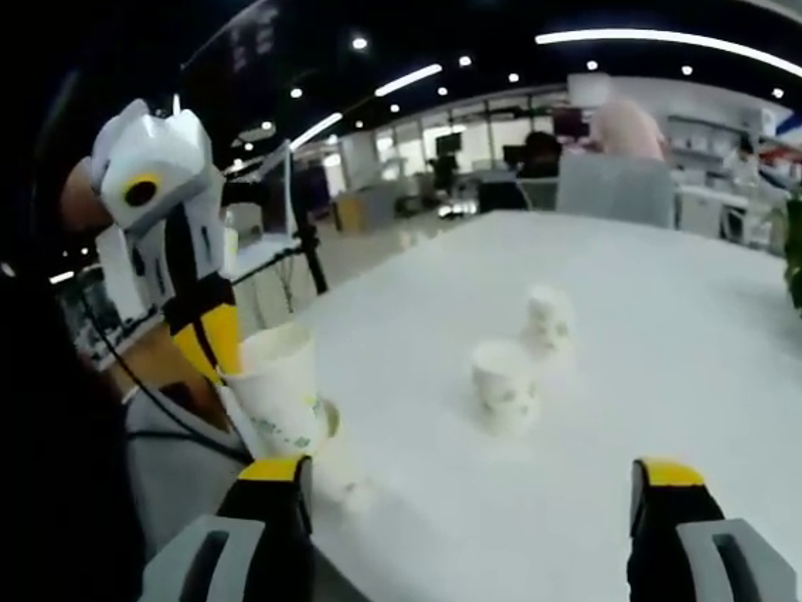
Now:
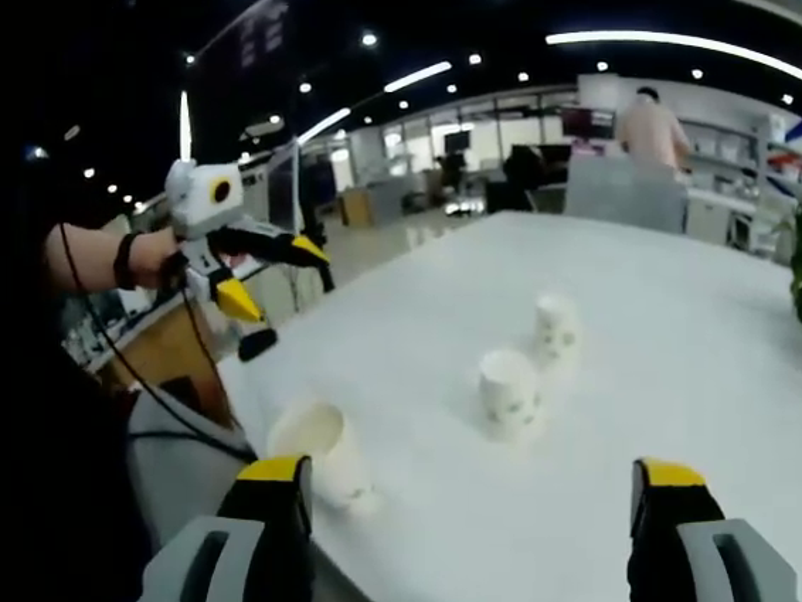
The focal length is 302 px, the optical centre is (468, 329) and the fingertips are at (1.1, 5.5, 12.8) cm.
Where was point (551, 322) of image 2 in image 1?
[545, 313]
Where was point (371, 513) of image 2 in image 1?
[366, 508]
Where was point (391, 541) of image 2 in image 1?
[388, 537]
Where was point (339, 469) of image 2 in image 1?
[333, 464]
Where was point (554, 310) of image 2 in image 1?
[548, 302]
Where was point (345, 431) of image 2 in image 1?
[340, 427]
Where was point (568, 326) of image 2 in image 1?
[562, 317]
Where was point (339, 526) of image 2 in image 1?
[335, 522]
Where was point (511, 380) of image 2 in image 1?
[505, 371]
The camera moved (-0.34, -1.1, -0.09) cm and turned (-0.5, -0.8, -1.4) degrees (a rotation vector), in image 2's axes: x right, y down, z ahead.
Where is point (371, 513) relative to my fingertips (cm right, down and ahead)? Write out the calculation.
Same point in image 1: (366, 508)
Lens distortion: too large to triangulate
Depth ≈ 23.4 cm
Right of the camera ≈ -9.0 cm
Down from the camera ≈ 17.3 cm
Offset = (right, down, depth) − fingertips = (-9.0, 17.3, 23.4) − (1.1, 5.5, 12.8) = (-10.1, 11.8, 10.6) cm
Between the fingers? no
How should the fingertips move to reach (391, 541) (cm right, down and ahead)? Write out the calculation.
Same point in image 1: (388, 537)
Lens distortion: too large to triangulate
Depth ≈ 20.9 cm
Right of the camera ≈ -6.7 cm
Down from the camera ≈ 18.6 cm
Offset = (right, down, depth) − fingertips = (-6.7, 18.6, 20.9) − (1.1, 5.5, 12.8) = (-7.8, 13.1, 8.1) cm
Between the fingers? no
